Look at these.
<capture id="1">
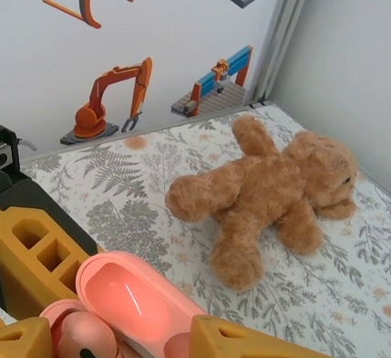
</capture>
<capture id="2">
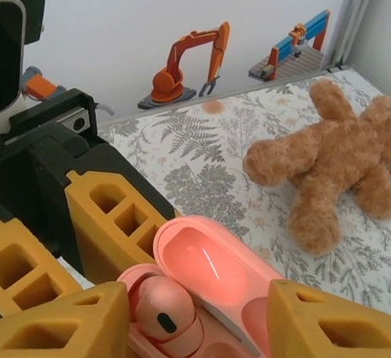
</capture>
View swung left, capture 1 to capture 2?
Yes.
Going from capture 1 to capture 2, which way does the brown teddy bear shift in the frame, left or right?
Right.
